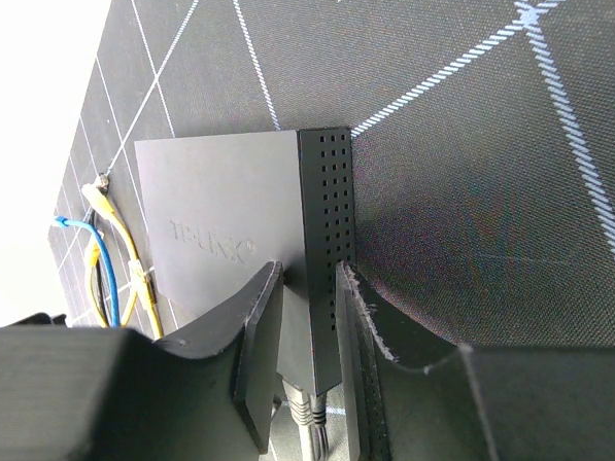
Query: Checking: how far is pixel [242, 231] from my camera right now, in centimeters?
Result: Roughly 16.8 centimeters
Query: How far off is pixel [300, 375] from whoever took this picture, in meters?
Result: Roughly 0.157 meters
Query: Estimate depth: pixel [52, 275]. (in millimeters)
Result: Roughly 883 millimeters
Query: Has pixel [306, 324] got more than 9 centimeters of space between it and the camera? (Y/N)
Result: Y
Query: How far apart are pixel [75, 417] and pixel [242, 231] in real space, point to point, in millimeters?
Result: Roughly 139 millimeters
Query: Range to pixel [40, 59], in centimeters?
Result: Roughly 37.2 centimeters
